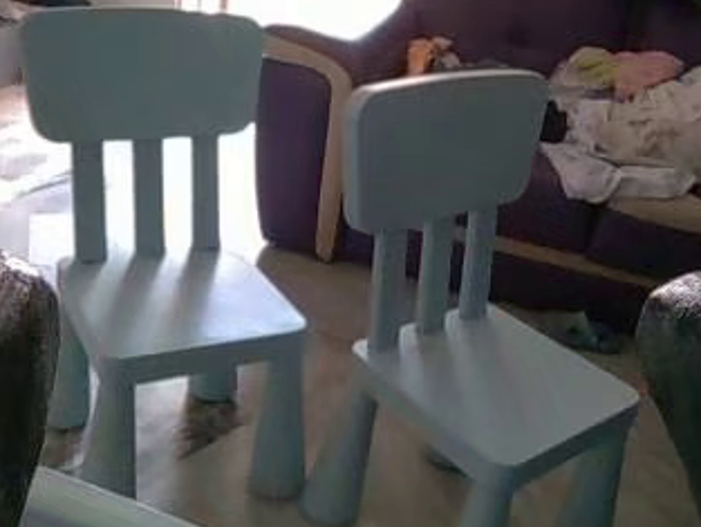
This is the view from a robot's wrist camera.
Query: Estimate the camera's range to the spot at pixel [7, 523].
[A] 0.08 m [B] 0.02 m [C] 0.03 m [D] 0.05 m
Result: [A]
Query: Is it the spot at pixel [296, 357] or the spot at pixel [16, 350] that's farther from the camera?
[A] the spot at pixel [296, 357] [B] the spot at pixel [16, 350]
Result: [A]
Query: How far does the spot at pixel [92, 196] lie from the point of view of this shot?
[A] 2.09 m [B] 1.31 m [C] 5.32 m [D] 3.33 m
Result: [B]
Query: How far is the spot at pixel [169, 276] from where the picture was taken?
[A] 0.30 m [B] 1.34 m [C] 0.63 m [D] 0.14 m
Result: [B]
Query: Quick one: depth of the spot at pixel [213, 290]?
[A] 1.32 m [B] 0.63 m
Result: [A]
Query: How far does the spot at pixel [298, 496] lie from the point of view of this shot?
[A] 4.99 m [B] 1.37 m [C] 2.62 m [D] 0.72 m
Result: [B]
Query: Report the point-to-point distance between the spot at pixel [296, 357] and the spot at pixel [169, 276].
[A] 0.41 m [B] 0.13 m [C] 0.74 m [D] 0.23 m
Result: [D]
